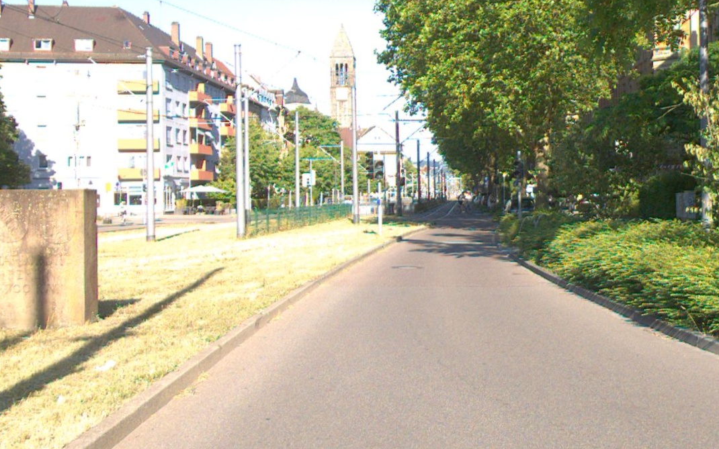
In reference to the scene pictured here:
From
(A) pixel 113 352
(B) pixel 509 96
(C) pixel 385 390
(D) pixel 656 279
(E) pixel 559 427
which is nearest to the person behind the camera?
(E) pixel 559 427

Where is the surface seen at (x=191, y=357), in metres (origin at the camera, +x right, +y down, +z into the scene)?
(-1.55, 1.17, 10.36)

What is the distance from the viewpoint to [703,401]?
821cm

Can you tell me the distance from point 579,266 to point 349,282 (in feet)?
16.8

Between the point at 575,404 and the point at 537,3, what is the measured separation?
121ft

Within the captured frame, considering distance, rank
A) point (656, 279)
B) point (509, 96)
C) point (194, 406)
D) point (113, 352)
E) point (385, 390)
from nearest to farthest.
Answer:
point (194, 406)
point (385, 390)
point (113, 352)
point (656, 279)
point (509, 96)

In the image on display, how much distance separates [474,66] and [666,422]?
37.2m

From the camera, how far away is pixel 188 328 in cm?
1294

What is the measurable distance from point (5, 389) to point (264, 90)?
34829 millimetres

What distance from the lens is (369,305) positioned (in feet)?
55.0

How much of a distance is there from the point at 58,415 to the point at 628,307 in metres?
8.95

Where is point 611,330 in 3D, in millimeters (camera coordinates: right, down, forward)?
(3052, 1231, 12968)

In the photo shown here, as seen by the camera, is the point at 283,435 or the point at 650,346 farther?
the point at 650,346

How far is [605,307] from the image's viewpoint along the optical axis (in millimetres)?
15499

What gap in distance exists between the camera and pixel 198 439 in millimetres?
7158

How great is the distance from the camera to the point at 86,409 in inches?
305

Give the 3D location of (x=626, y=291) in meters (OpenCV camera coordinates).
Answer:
(3.73, 0.91, 14.94)

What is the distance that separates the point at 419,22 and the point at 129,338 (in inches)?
1297

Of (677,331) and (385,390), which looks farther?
(677,331)

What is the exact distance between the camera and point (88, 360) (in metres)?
10.8

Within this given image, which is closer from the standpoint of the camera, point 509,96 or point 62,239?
point 62,239

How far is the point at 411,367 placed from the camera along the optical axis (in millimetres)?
10185

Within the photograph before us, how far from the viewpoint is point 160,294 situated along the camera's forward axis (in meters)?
19.8
